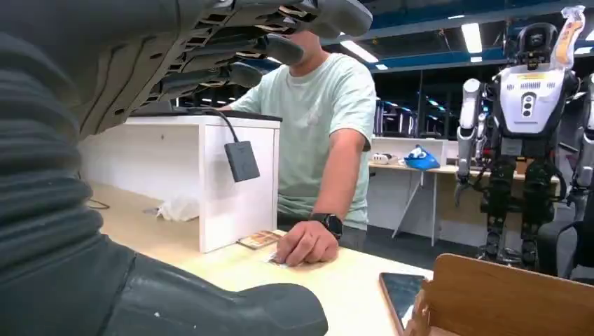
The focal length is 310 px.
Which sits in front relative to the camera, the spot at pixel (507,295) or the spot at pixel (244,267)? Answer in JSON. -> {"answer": "spot at pixel (507,295)"}
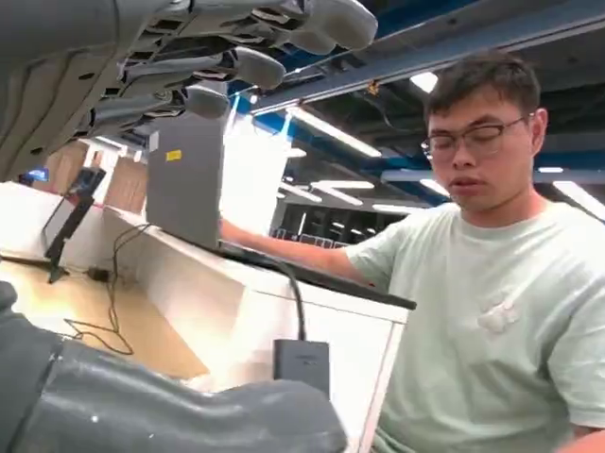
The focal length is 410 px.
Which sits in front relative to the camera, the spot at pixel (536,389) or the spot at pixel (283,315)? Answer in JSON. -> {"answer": "spot at pixel (283,315)"}
